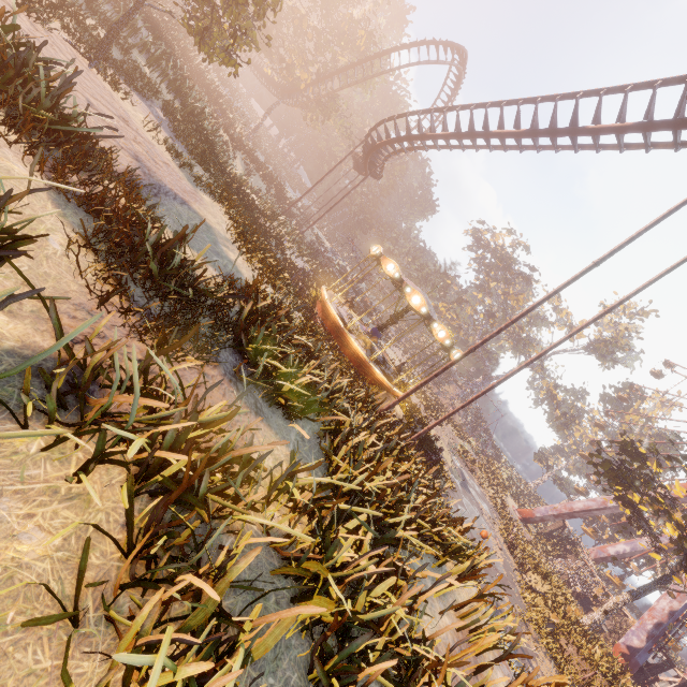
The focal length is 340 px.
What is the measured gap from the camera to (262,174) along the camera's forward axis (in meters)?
33.1

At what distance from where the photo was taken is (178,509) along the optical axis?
347cm

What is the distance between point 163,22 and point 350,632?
4081cm

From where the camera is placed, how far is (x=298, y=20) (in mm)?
36531

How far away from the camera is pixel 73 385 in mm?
3322

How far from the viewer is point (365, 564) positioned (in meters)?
4.23

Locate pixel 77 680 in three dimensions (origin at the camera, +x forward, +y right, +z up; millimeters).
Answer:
(2160, -1671, -2116)

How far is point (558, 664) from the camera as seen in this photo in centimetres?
1659

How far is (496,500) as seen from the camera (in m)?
34.1

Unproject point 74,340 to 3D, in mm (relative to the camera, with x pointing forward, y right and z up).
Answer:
(3711, -2905, 29)

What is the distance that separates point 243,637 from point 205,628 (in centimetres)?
41

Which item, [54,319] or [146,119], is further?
[146,119]

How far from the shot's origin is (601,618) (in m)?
21.6

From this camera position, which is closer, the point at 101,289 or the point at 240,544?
the point at 240,544

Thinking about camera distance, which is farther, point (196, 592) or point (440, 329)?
point (440, 329)

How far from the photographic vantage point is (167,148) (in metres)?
11.1

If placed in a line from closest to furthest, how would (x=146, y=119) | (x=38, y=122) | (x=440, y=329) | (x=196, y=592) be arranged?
(x=196, y=592), (x=38, y=122), (x=146, y=119), (x=440, y=329)

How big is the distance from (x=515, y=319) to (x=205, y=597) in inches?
383

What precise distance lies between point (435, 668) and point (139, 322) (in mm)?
6031

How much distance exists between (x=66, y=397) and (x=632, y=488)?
97.6ft

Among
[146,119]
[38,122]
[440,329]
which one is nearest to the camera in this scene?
[38,122]

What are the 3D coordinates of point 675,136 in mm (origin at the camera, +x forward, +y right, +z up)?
(12055, 11659, 7252)

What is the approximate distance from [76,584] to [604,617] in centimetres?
3079
